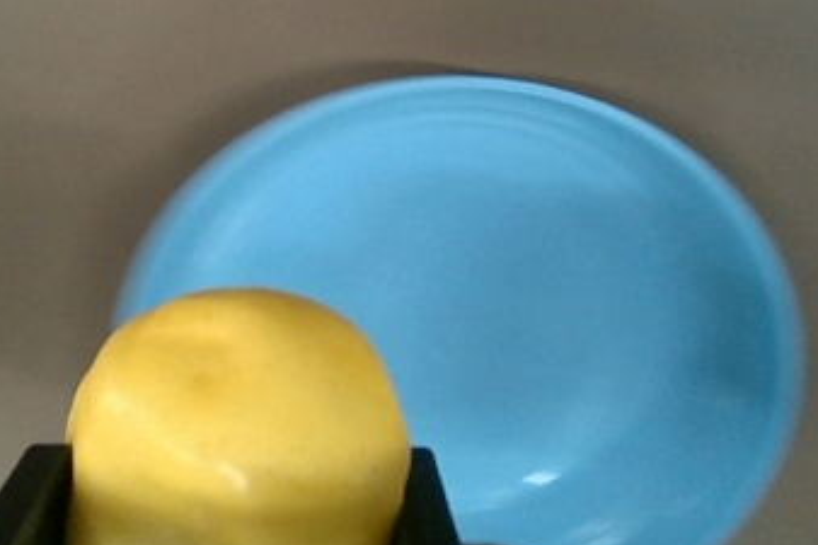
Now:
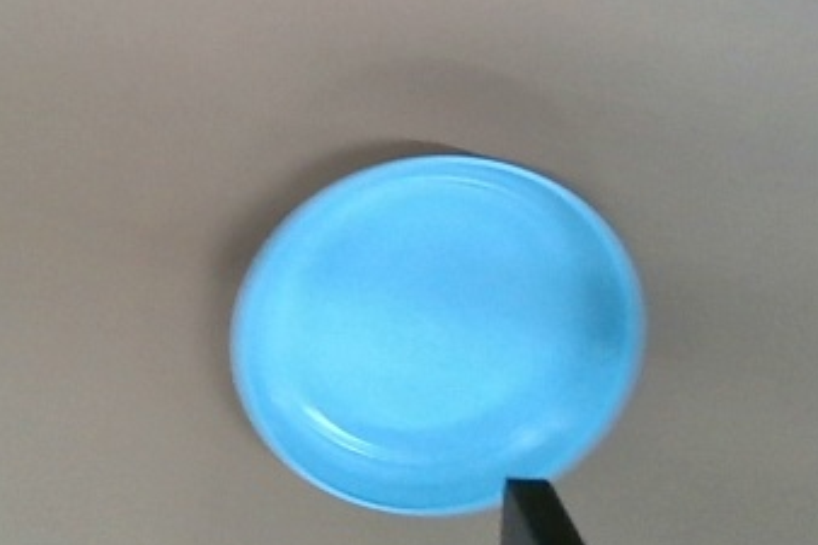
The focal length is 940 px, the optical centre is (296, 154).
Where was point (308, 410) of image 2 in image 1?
hidden
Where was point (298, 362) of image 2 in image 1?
hidden
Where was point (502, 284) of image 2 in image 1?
[557, 285]
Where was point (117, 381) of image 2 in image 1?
[0, 463]
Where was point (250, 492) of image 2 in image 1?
out of view
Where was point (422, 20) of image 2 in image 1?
out of view
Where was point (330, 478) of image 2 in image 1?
out of view
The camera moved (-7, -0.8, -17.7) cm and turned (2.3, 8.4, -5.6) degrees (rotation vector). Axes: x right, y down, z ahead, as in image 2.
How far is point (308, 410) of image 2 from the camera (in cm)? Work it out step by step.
Match in image 1: hidden, so can't triangulate
Depth by eye: about 48.1 cm
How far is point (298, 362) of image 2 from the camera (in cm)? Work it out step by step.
Match in image 1: hidden, so can't triangulate
Depth by eye: about 47.3 cm
